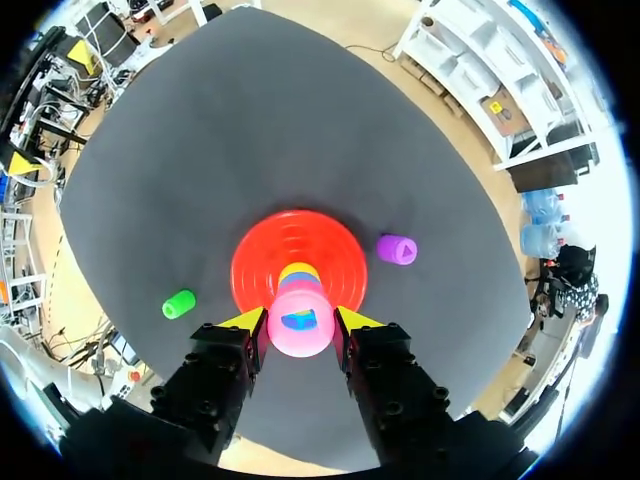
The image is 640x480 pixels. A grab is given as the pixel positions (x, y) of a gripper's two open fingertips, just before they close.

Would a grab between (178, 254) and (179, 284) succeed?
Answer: No

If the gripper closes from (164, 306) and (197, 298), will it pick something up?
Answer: Yes

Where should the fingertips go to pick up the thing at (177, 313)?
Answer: [[172, 288], [190, 317]]

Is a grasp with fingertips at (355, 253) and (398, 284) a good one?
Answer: No

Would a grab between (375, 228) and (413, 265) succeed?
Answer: Yes

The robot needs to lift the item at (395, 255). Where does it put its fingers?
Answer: [[389, 270], [397, 228]]

